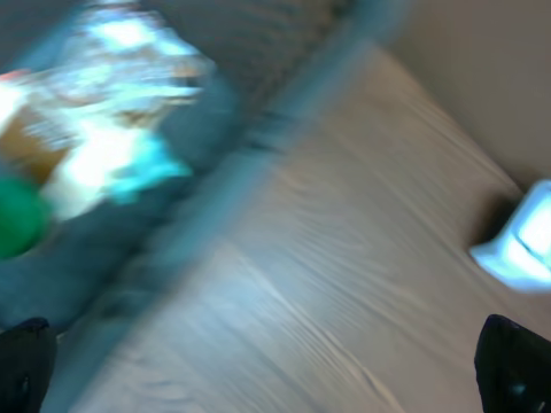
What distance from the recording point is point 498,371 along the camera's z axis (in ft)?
0.28

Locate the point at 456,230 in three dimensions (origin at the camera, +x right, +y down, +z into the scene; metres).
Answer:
(0.263, 0.034, 0.558)

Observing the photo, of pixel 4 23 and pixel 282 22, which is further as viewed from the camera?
pixel 282 22

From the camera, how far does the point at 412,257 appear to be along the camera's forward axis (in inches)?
20.85

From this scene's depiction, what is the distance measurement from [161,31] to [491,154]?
51.2 cm

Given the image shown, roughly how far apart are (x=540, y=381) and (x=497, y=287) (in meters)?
0.57

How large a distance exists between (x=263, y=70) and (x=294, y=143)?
0.342ft

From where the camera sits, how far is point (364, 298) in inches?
19.66

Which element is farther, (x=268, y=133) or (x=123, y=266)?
(x=268, y=133)

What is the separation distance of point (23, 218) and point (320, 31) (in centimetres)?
44.7

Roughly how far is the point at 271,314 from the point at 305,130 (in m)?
0.25

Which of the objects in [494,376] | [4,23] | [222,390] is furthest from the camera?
[222,390]

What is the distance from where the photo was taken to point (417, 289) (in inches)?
20.66

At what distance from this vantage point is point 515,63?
1.581 ft

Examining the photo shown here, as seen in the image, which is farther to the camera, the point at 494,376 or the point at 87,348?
the point at 87,348

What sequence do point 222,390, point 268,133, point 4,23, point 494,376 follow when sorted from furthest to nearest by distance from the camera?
point 268,133
point 222,390
point 4,23
point 494,376

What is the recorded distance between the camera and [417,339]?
51.4cm

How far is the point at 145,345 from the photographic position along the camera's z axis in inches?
16.23

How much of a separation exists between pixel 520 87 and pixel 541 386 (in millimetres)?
538

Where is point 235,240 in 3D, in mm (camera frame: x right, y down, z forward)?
(-49, 42, 459)

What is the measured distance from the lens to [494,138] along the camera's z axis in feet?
1.90

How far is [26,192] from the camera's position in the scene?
298mm

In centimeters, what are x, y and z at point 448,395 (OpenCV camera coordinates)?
(23.4, 25.7, 51.6)
